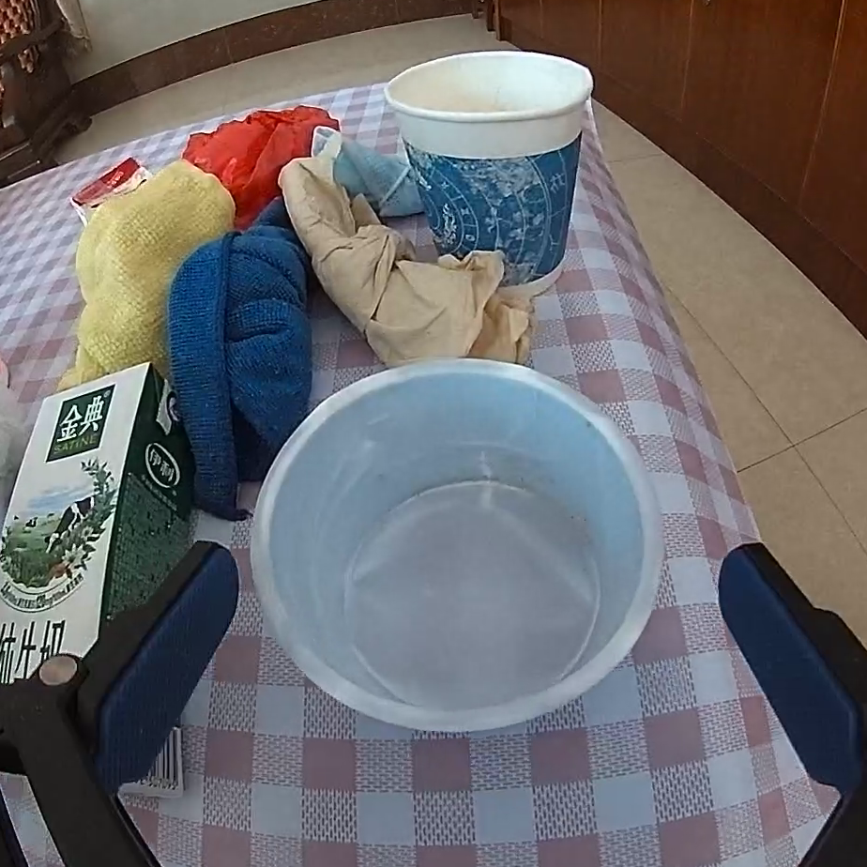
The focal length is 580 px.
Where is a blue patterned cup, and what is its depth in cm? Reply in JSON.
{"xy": [500, 165], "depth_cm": 17.7}
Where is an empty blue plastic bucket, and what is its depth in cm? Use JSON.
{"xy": [463, 531], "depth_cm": 16.4}
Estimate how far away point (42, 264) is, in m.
0.30
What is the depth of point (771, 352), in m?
0.81
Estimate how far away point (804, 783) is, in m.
0.11
